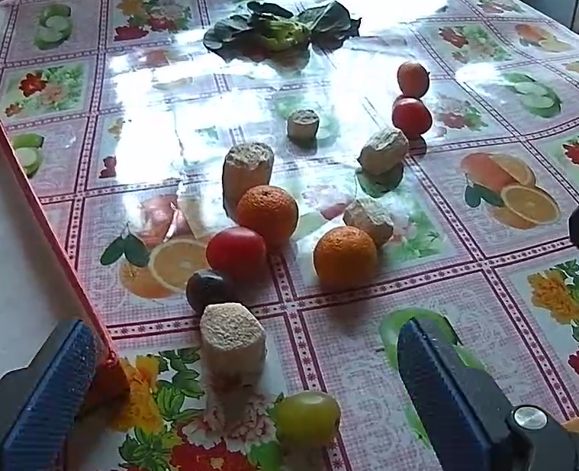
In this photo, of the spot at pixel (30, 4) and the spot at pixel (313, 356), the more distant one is the spot at pixel (30, 4).
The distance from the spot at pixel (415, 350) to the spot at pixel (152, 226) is 22.2 cm.
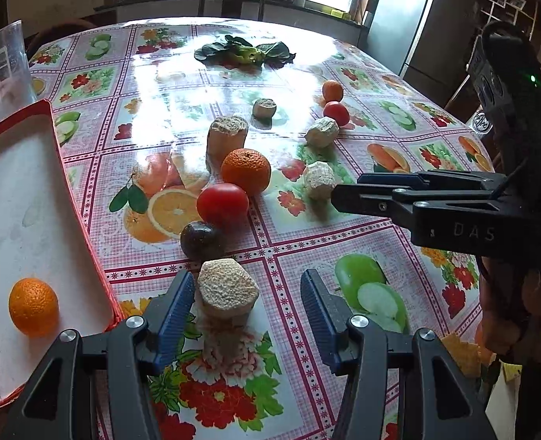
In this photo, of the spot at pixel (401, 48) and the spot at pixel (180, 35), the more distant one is the spot at pixel (401, 48).
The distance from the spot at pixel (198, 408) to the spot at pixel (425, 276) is 19.3 cm.
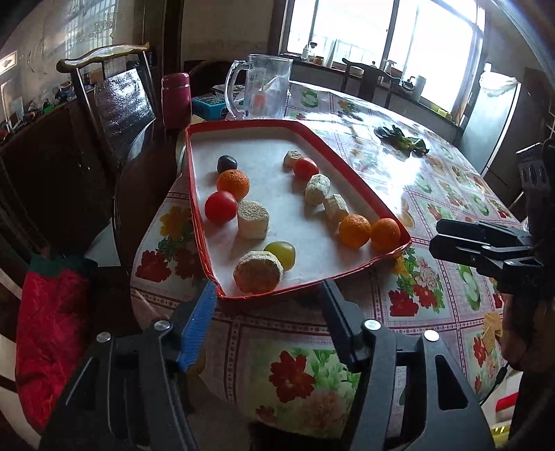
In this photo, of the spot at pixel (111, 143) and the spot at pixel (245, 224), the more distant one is the spot at pixel (111, 143).
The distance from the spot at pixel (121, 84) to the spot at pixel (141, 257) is 59.1 cm.
